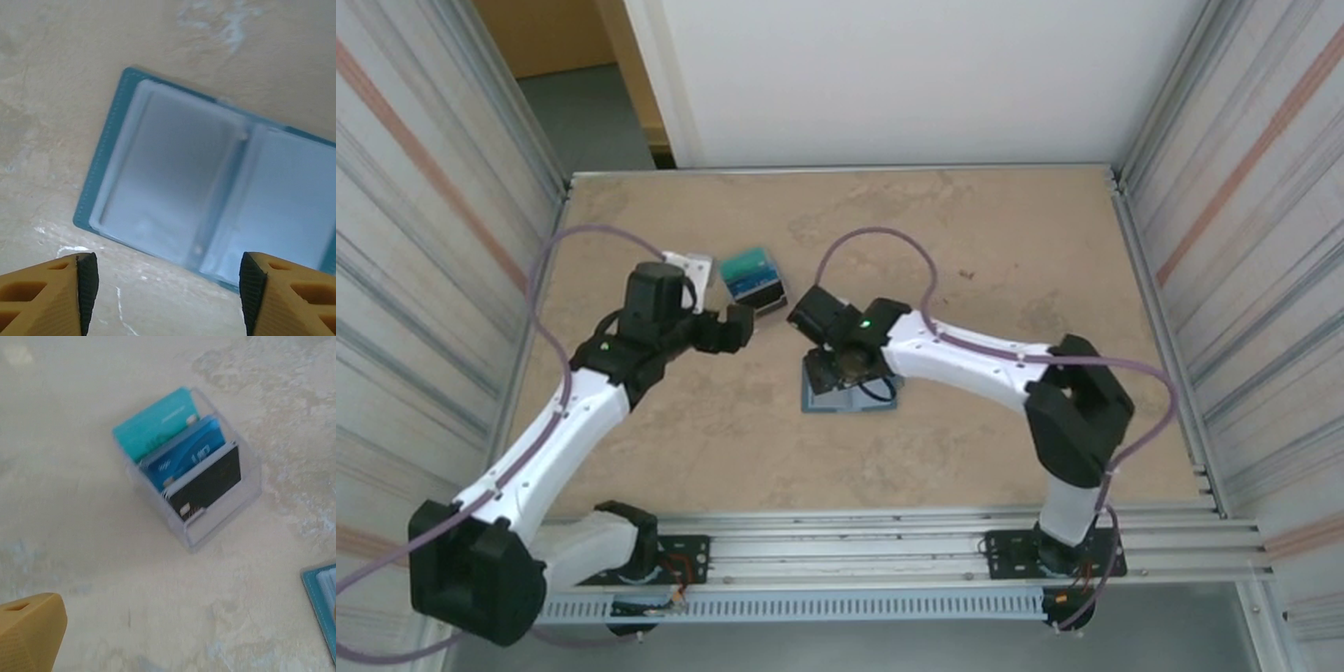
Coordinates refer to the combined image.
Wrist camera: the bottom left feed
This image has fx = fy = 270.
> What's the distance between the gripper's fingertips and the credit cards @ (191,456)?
183 mm
